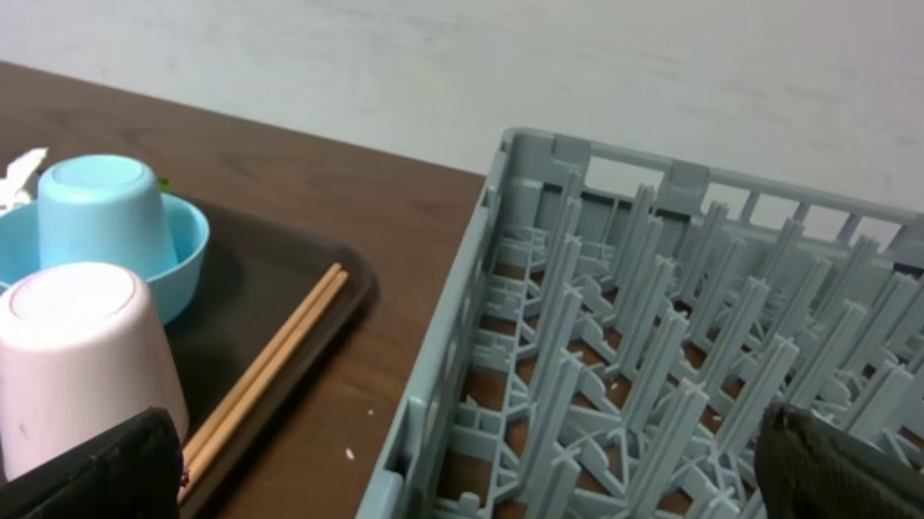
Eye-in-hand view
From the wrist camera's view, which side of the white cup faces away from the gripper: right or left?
left
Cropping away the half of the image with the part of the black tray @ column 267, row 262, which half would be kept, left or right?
right
